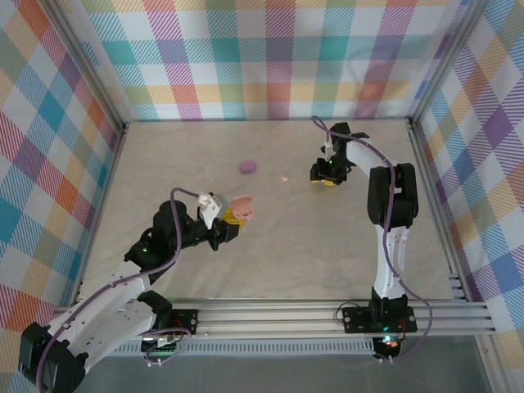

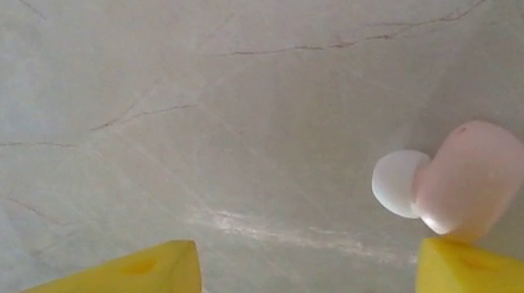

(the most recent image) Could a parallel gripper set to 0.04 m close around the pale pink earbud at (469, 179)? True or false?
true
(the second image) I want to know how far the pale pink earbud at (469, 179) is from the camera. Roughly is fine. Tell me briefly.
About 0.09 m.
